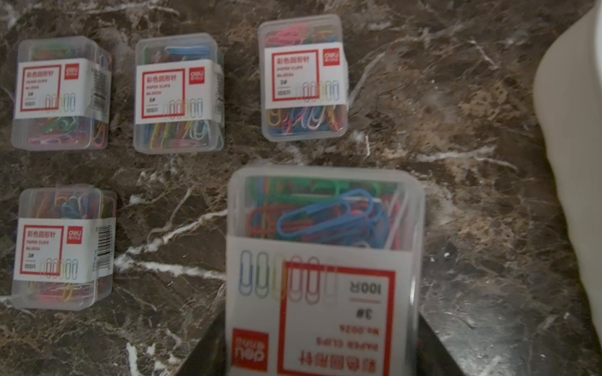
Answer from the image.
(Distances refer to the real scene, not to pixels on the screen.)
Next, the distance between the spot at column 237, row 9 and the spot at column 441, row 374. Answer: 22.0 cm
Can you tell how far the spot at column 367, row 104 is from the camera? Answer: 18.6 cm
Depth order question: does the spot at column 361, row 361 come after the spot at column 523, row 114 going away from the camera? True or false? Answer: False
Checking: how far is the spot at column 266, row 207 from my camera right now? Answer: 8.0 cm
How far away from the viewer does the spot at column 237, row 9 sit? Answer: 20.0 cm
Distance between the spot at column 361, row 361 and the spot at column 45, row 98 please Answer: 23.4 cm
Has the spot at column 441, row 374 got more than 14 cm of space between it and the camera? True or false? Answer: False
